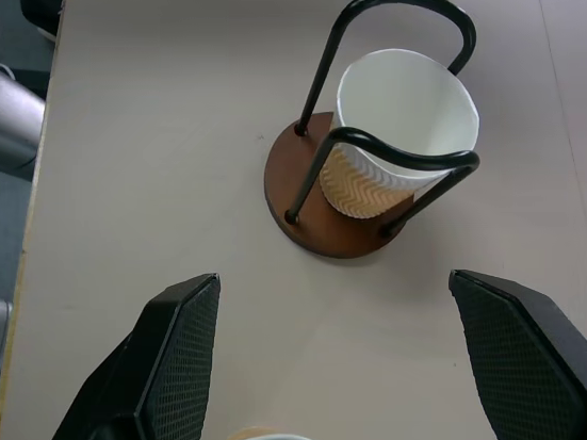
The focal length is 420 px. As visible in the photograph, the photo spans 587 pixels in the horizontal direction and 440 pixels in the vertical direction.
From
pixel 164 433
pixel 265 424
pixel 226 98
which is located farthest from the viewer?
pixel 226 98

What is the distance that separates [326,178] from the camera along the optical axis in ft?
0.856

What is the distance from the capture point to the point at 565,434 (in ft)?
0.200

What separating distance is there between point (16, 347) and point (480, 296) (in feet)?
0.809

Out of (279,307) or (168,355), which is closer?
(168,355)

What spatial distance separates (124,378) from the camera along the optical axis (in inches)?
2.43

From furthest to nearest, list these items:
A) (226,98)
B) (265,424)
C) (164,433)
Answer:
(226,98) → (265,424) → (164,433)

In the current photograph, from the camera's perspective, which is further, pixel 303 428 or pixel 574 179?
pixel 574 179

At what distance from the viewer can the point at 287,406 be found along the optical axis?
0.247 metres

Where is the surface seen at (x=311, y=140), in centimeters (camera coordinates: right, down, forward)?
(1.3, -5.6, 29.5)

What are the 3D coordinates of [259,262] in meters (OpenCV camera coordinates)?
(-0.022, 0.028, 0.270)

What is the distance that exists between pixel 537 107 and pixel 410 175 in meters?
0.215

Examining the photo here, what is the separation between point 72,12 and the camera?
0.957 feet

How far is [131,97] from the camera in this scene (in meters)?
0.283

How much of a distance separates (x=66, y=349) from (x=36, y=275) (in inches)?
1.85

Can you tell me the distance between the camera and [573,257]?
32.0 centimetres

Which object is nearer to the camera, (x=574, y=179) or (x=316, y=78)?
(x=316, y=78)

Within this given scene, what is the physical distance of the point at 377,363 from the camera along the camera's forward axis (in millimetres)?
266

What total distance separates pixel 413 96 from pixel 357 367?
169mm

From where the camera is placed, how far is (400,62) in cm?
23.2

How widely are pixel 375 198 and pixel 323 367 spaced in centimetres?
11.0

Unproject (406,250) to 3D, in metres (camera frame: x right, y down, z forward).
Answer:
(0.079, 0.022, 0.291)

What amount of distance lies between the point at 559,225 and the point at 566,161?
0.058 meters
